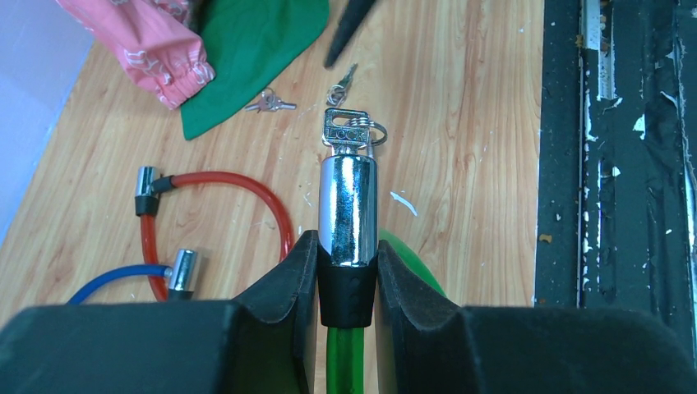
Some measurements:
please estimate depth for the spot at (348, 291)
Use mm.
115 mm
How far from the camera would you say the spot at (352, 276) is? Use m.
0.115 m
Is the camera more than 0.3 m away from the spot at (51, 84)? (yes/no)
Yes
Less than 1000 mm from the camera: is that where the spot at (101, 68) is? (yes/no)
Yes
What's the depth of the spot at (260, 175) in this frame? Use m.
0.392 m
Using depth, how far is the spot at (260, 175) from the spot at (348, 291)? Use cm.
30.1 cm
